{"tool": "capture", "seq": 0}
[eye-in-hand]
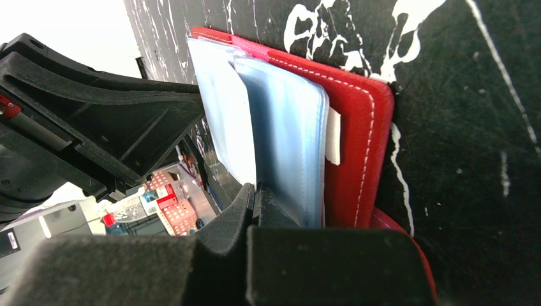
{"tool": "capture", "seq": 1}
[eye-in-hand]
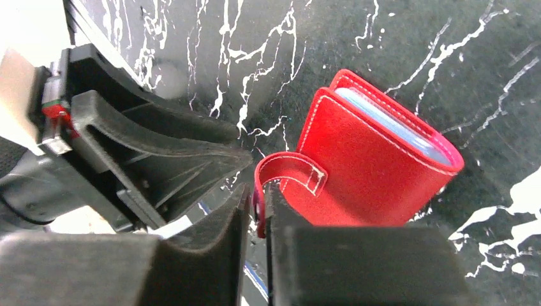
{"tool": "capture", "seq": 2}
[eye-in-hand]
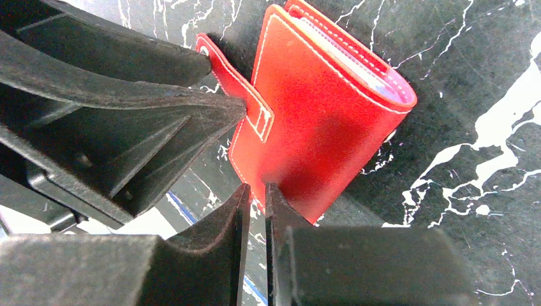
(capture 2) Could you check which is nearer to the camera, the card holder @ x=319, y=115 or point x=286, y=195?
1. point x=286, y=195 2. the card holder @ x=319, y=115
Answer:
2
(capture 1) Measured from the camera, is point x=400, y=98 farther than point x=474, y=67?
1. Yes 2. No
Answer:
1
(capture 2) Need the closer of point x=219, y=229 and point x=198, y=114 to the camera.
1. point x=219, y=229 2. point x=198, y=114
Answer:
1
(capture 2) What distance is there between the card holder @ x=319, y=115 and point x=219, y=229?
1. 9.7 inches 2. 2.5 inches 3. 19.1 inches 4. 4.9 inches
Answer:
2
